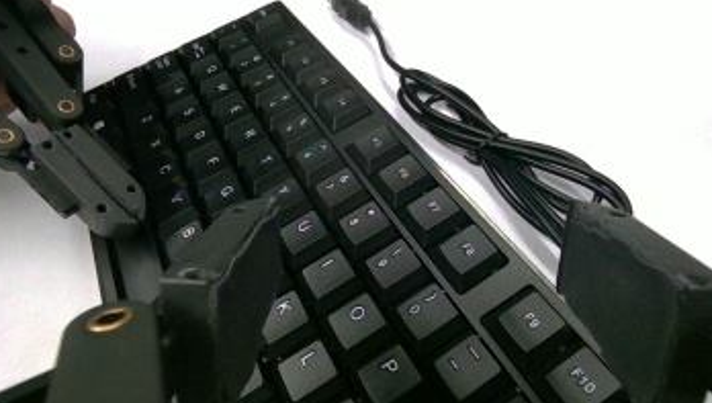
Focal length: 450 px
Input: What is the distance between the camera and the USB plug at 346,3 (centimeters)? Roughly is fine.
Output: 26
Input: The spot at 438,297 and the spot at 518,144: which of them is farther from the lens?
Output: spot at 518,144
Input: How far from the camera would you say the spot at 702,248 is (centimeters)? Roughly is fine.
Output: 15
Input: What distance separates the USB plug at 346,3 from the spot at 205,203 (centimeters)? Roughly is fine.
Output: 15
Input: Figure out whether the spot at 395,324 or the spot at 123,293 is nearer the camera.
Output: spot at 395,324
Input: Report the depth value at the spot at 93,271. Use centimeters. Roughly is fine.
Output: 19
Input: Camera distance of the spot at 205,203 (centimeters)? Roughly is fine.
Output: 17
